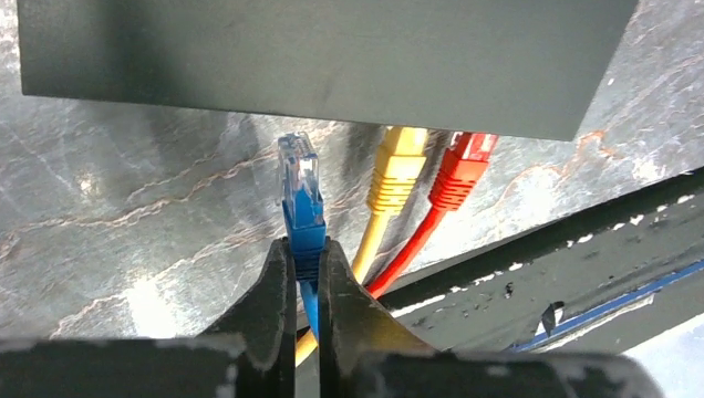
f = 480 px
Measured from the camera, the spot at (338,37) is 0.119m away.
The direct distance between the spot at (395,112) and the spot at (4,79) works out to 0.100m.
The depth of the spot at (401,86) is 0.134m.
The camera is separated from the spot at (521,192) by 0.207m.
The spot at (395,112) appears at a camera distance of 0.137m.
